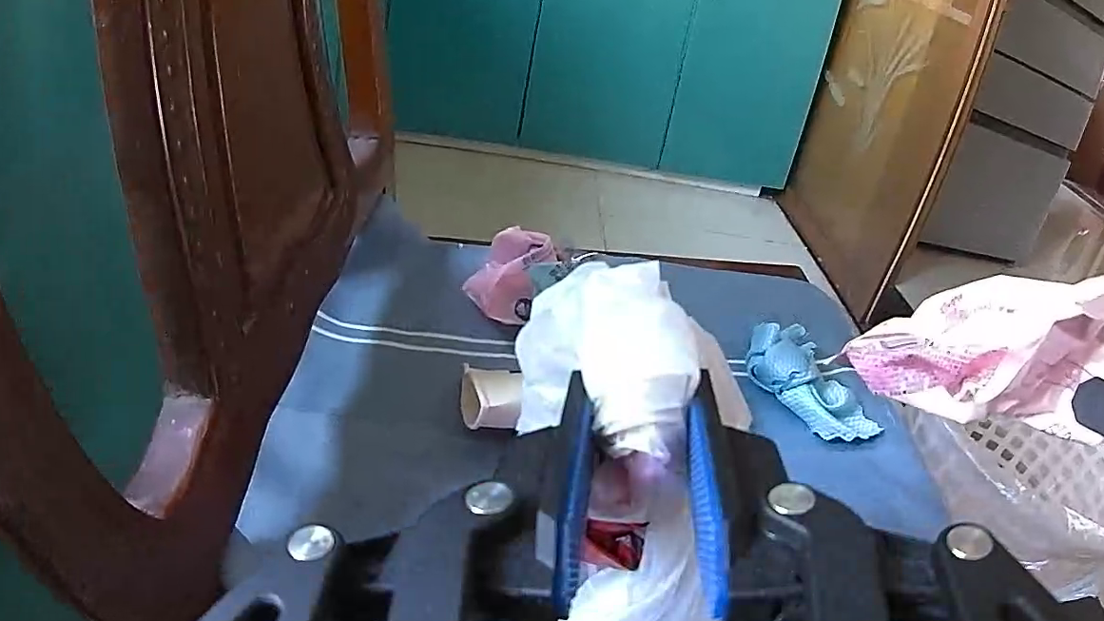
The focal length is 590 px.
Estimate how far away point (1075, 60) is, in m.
1.471
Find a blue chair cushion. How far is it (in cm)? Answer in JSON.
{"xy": [394, 392], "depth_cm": 32.3}
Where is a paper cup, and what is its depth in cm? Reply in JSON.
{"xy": [493, 397], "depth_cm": 26.7}
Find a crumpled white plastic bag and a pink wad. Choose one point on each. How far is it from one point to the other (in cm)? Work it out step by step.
Crumpled white plastic bag: at (620, 353), depth ≈ 10.8 cm
Pink wad: at (507, 283), depth ≈ 36.7 cm
Offset across the image ≈ 7.9 cm
Depth offset = 36.7 - 10.8 = 25.9 cm
Total distance = sqrt(offset across the image^2 + depth offset^2) = sqrt(7.9^2 + 25.9^2) = 27.1 cm
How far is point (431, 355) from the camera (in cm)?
36.0
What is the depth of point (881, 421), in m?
0.373
